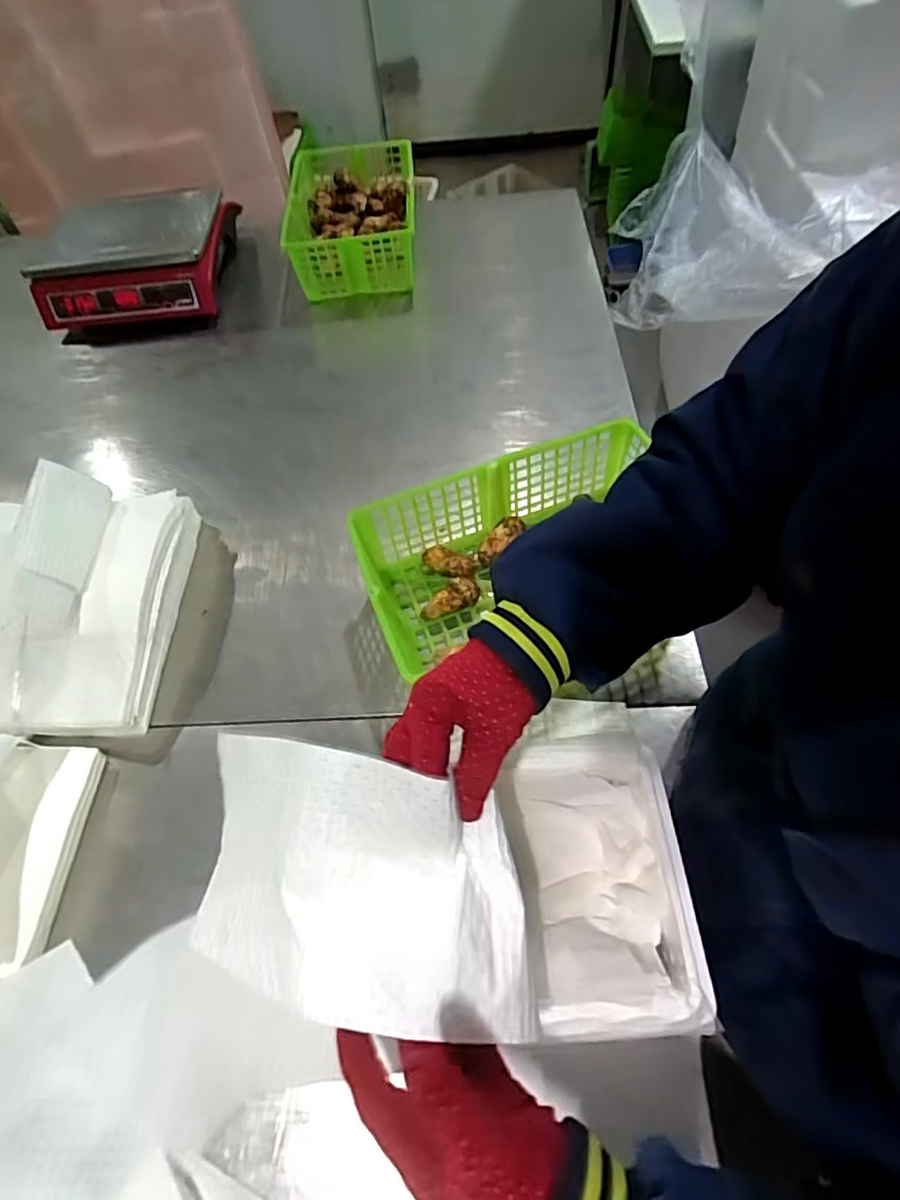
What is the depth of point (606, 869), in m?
0.405
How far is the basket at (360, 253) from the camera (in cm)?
104.7
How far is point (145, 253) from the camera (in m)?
0.948
